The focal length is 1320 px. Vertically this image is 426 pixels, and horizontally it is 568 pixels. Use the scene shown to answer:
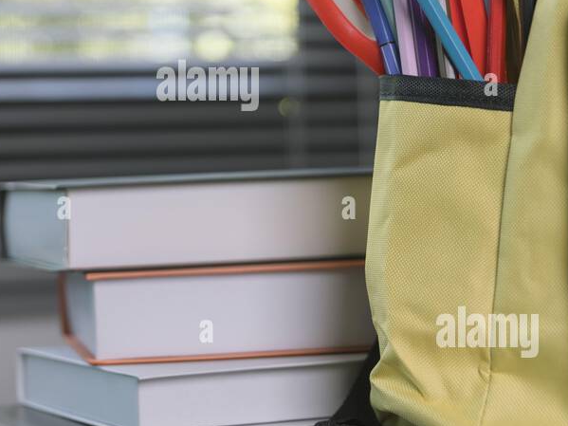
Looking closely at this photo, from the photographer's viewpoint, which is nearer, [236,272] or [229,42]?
[236,272]

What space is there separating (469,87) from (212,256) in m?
0.18

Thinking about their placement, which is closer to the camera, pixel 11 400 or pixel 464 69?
pixel 464 69

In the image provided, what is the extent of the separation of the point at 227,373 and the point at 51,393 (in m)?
0.15

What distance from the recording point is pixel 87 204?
0.71 meters

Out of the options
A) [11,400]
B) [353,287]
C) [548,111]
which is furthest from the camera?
[11,400]

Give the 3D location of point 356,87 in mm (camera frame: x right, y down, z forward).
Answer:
(72, -125, 1317)

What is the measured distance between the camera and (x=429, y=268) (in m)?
0.67

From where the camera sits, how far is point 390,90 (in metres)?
0.67

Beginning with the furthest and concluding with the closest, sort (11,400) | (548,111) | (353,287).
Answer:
(11,400)
(353,287)
(548,111)

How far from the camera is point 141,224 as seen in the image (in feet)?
2.38

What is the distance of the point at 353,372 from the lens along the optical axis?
75 centimetres

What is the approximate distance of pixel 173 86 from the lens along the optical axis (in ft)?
4.05

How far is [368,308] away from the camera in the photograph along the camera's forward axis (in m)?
0.77

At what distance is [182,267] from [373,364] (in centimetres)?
12

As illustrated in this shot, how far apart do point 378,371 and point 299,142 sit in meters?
0.64

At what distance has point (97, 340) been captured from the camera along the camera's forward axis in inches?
28.6

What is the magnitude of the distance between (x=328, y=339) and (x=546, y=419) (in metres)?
0.15

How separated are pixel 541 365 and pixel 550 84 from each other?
14 cm

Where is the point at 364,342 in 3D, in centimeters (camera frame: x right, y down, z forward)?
(5, 7, 77)

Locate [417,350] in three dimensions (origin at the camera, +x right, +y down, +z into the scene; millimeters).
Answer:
(66, 68, 666)

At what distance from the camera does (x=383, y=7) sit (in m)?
0.70
